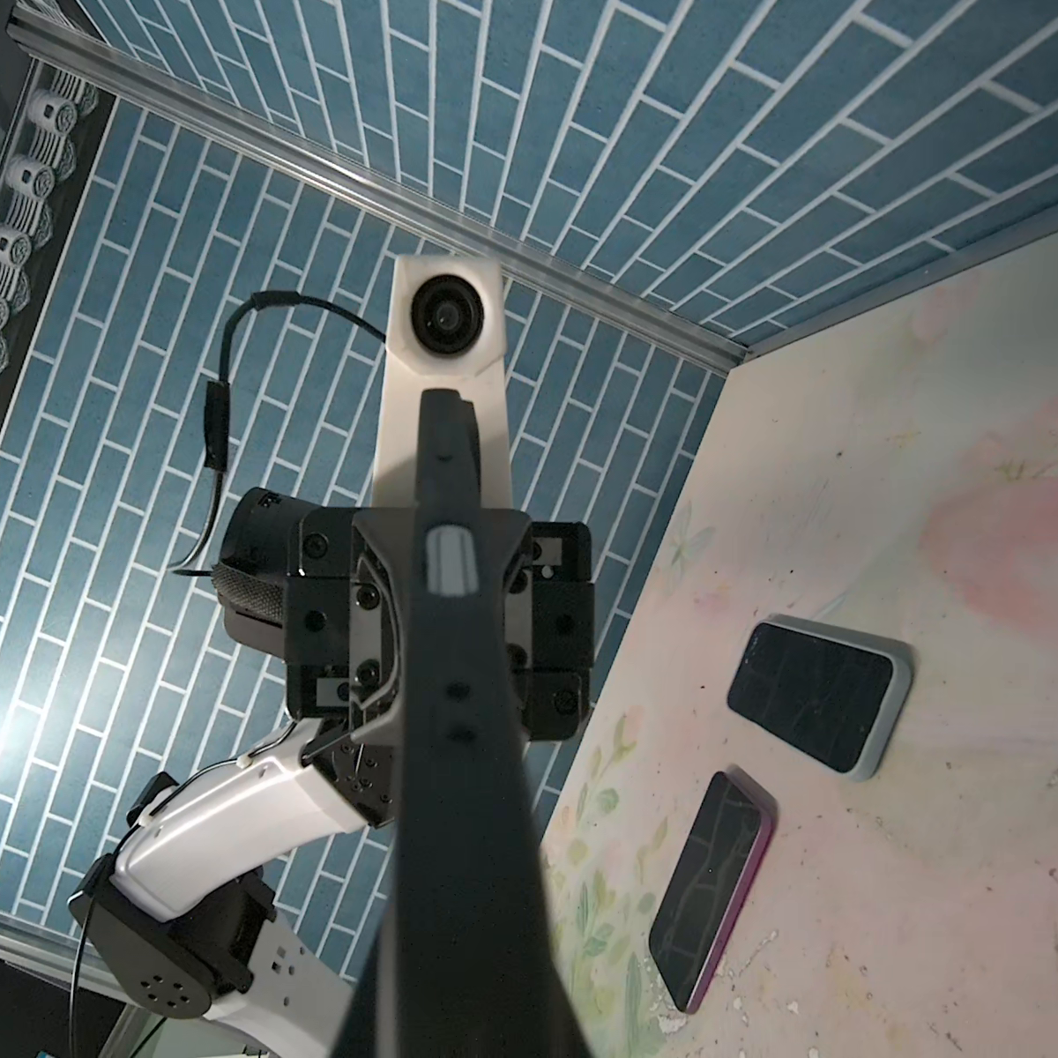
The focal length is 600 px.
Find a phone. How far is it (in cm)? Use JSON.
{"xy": [721, 853], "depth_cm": 42.8}
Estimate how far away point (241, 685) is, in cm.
79.0
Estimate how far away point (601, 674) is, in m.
0.804
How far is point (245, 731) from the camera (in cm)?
79.5
